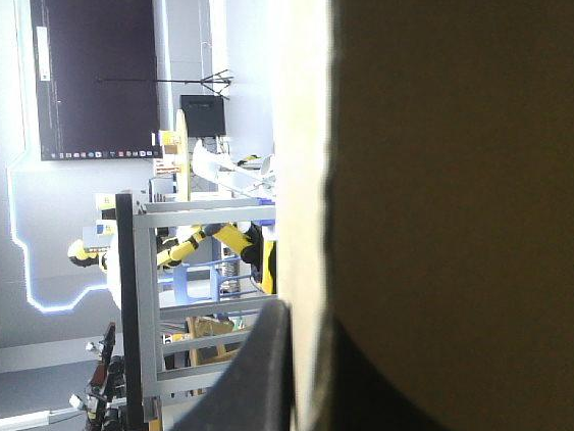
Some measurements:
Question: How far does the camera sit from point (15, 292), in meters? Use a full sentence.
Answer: The z-distance from the camera to point (15, 292) is 5.326 m.

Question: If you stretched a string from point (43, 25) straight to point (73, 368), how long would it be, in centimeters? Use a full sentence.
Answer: Taking depth into account, point (43, 25) and point (73, 368) are 341.1 cm apart.

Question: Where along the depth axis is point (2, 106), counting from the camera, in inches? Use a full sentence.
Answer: The range from the camera to point (2, 106) is 200.5 in.

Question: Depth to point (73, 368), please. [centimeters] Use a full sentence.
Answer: The camera is separated from point (73, 368) by 510.3 cm.

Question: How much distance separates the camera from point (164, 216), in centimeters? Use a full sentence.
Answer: Seen from the camera, point (164, 216) lies at a depth of 173.4 cm.

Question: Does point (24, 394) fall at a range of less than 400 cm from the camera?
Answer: no

